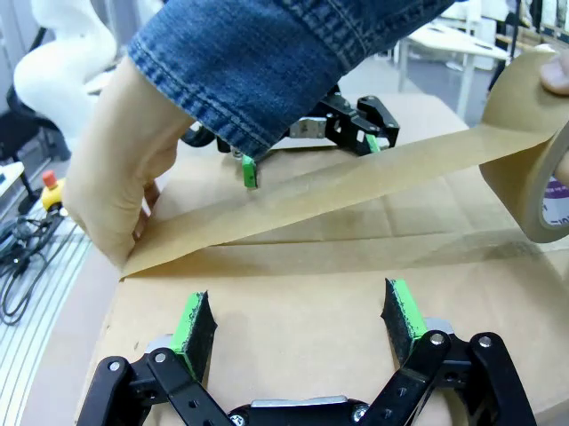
The depth of the spot at [476, 44] is one hundred thirty-eight centimetres.
The depth of the spot at [28, 124] is one hundred eighty-five centimetres.
The depth of the spot at [469, 22] is three hundred thirty-nine centimetres.
The depth of the spot at [377, 82] is two hundred seventy-nine centimetres.
The depth of the spot at [452, 82] is three hundred sixteen centimetres.
The depth of the spot at [8, 227] is fifty-five centimetres.
The estimated depth of the spot at [78, 36] from the camera is forty-two centimetres.
